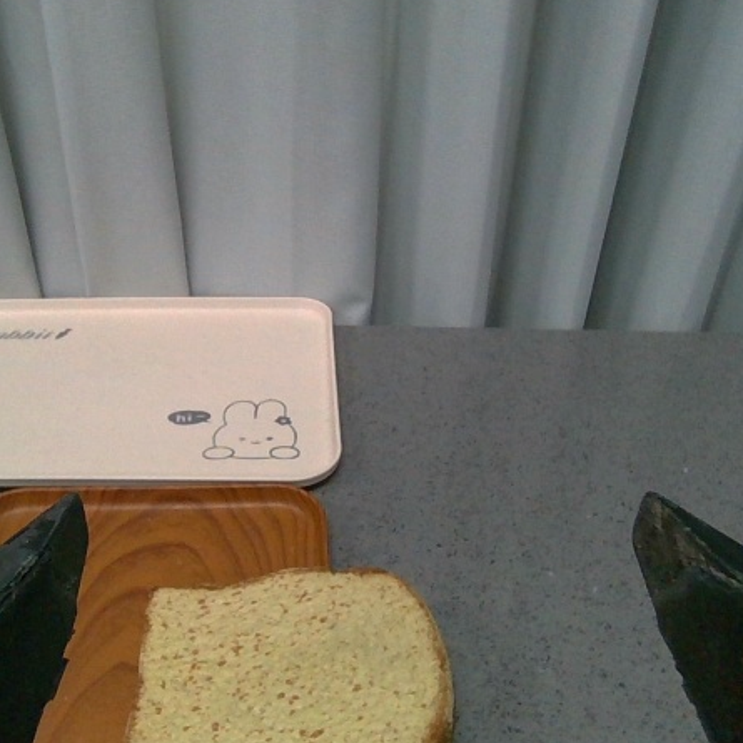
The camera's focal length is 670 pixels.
Along the gripper's pointing direction, how far is the fingertip plane from the slice at (294,660) (meters)? Tell me briefly. -> Approx. 0.117 m.
what's the in-plane offset to the slice at (294,660) from the tool tip's line
(Unit: meters) Answer in a sentence. -> The offset is 0.008 m left and 0.200 m down.
